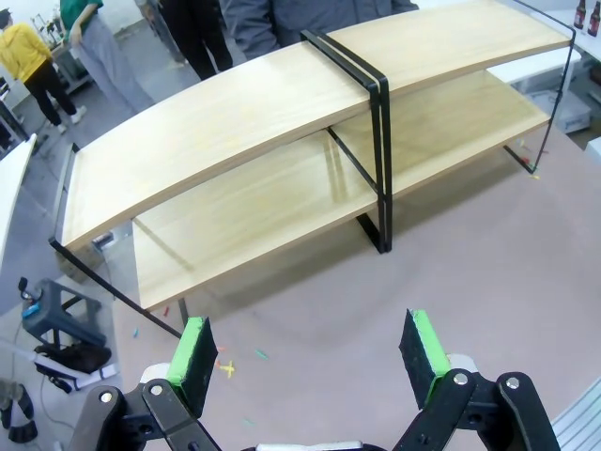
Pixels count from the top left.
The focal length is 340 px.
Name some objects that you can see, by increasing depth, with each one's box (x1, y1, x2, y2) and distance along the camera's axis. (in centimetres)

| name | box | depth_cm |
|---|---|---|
| gray plastic stool | [19, 279, 106, 347] | 131.2 |
| black bag | [34, 343, 112, 374] | 142.8 |

